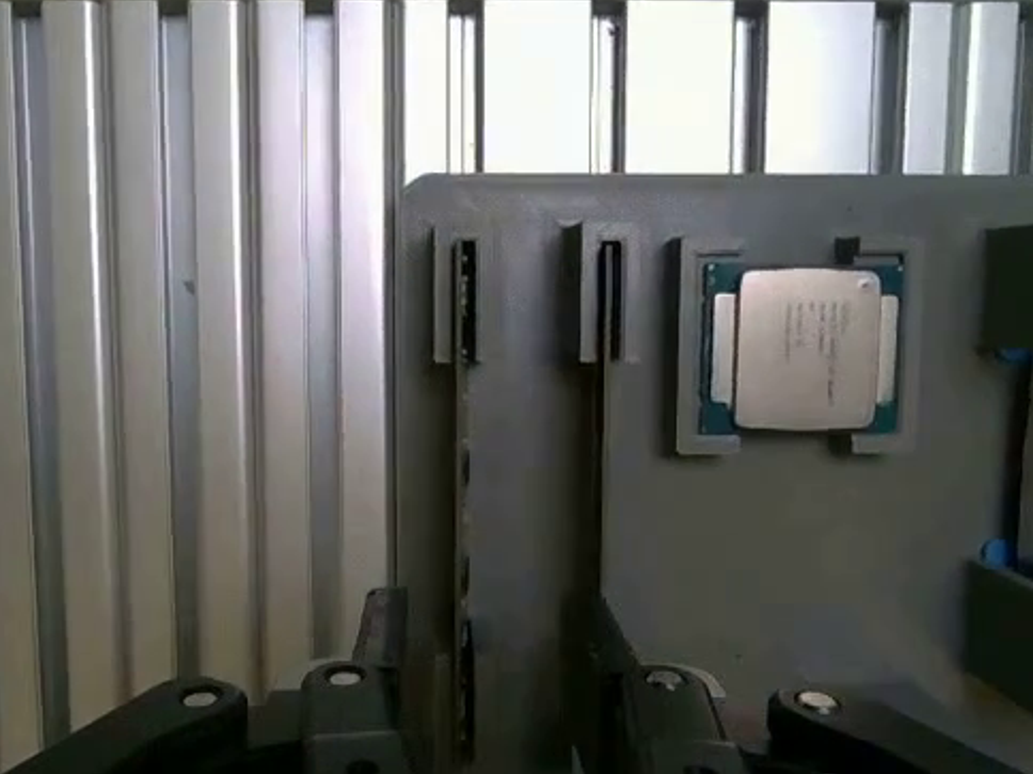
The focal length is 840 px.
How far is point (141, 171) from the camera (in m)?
0.234
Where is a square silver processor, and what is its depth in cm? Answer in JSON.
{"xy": [809, 323], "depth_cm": 21.6}
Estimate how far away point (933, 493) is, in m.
0.234
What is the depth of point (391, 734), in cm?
9.2
